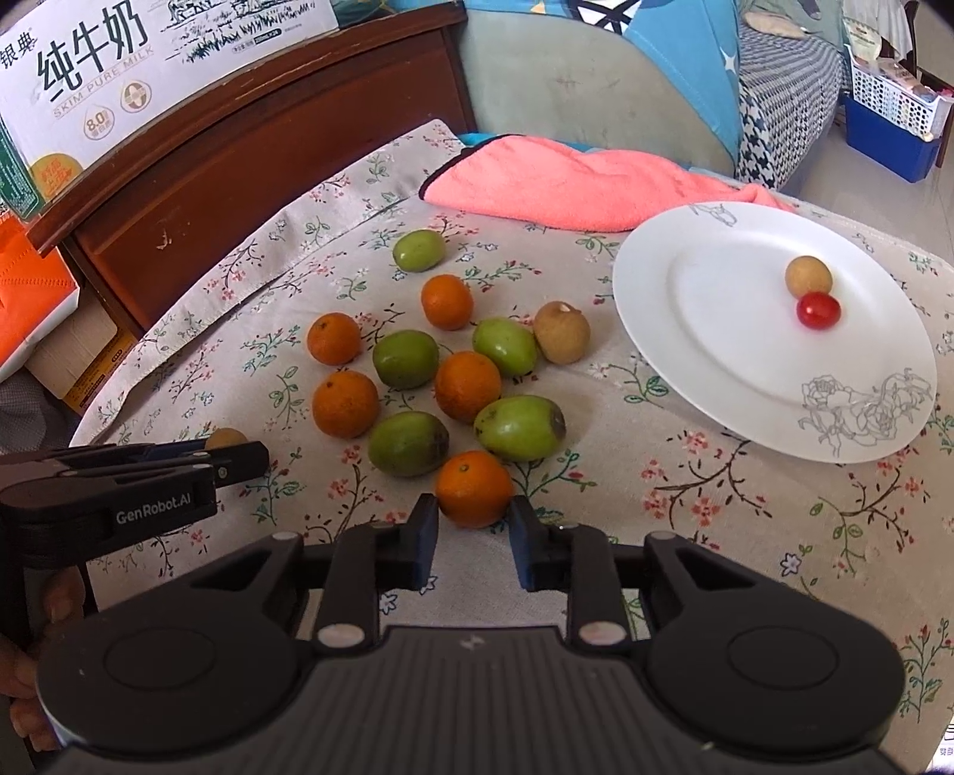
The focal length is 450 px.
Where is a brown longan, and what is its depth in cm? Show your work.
Location: (561, 331)
Opposite edges: (548, 302), (576, 361)
Size in the image = √((576 - 548)² + (361 - 302)²) = 65 px
True size ≈ 3.2 cm
Distance from the camera = focal length × true size / size in the image = 450 × 3.2 / 65 = 22.2 cm
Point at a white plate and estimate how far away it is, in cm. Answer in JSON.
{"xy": [746, 370], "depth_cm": 18.7}
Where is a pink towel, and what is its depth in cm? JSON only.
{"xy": [567, 182], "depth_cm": 29.4}
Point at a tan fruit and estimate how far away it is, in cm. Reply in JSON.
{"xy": [808, 275], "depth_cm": 18.7}
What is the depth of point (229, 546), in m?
0.20
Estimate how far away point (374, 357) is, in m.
0.22
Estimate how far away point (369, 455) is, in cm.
19.6
